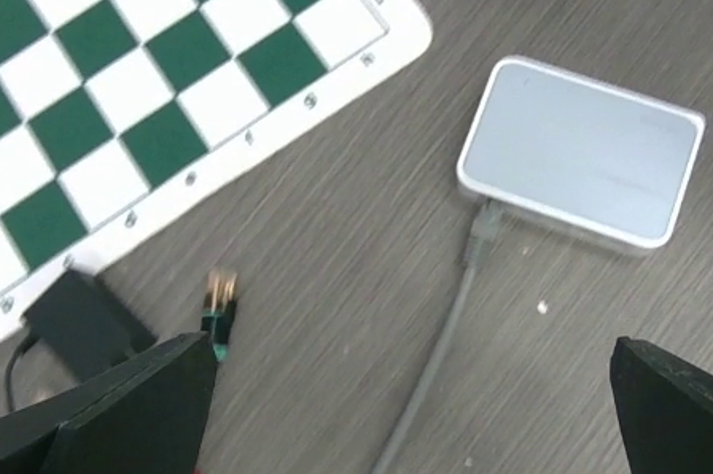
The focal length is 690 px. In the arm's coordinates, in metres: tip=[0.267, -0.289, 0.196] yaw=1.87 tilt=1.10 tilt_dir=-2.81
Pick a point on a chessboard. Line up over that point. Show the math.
Chessboard: pixel (45, 50)
Spot straight below the gripper: (439, 391)
Gap right in the picture: about -0.212 m
Gap up in the picture: about 0.181 m
Picture right, in the arm's axes = (cos(yaw), sin(yaw)) = (cos(1.87), sin(1.87)) = (-0.295, 0.956)
Picture up, in the arm's axes = (-sin(yaw), cos(yaw)) = (-0.956, -0.295)
Move = gap right * picture right + gap up * picture up = -0.212 * (-0.295, 0.956) + 0.181 * (-0.956, -0.295) = (-0.110, -0.256) m
New position = tip + move = (0.267, -0.289) + (-0.110, -0.256) = (0.157, -0.545) m
Distance to move = sqrt((-0.110)^2 + (-0.256)^2) = 0.279 m
Lined up before moving (within 0.02 m)? 0.279 >= 0.02, so no
